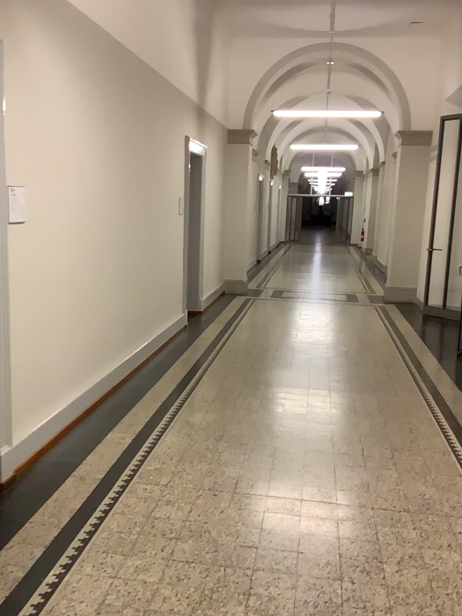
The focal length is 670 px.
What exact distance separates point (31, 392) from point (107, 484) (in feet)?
2.73

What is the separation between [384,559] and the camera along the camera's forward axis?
324 cm

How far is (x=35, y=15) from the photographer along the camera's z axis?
13.3ft

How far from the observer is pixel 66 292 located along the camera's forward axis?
4677mm

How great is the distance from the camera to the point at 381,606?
2855 mm

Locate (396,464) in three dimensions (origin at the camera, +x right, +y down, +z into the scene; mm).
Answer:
(1083, 1028, 4403)

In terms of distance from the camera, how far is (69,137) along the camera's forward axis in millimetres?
4605

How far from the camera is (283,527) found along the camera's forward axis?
3.50m

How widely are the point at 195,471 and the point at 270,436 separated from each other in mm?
837

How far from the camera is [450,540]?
346 centimetres

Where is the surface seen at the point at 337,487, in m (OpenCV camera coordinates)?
(0.64, 1.08, 4.04)

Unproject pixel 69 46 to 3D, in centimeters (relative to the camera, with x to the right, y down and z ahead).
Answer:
(-112, -182, 462)

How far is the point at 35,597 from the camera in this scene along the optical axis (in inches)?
110

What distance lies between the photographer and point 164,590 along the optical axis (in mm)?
2877
